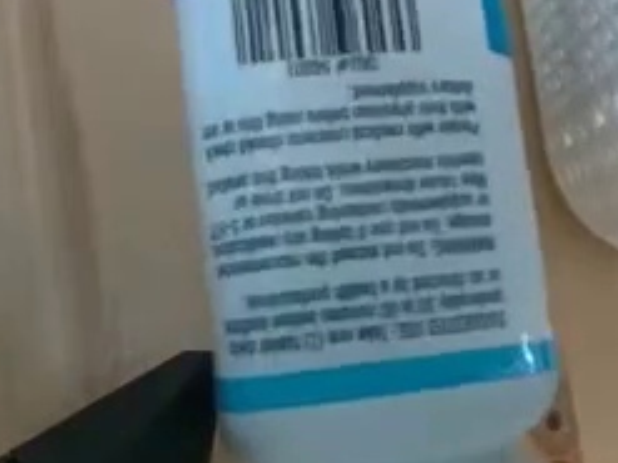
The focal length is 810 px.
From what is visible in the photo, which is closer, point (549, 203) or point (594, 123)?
point (594, 123)

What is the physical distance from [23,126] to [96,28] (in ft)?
0.063

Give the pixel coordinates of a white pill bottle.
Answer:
(361, 208)

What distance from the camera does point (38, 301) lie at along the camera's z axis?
0.417 feet

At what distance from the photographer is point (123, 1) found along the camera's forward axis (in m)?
0.135

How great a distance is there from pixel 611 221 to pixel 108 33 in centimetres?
8.4

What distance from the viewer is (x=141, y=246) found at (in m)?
0.129

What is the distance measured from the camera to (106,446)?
0.252 ft

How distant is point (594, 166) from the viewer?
11.3cm

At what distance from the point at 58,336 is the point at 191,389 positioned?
40mm

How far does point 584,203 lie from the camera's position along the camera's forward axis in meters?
0.123

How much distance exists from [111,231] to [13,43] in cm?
3.4

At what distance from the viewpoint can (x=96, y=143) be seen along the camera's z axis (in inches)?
5.16

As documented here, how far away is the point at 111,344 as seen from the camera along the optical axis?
0.415 feet

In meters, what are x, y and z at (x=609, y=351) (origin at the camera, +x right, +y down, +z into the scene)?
(0.049, 0.020, 0.128)

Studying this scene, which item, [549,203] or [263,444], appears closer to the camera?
[263,444]

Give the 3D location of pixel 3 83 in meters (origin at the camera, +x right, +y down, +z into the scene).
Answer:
(-0.047, -0.023, 0.132)

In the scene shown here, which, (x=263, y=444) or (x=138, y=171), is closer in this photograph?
(x=263, y=444)
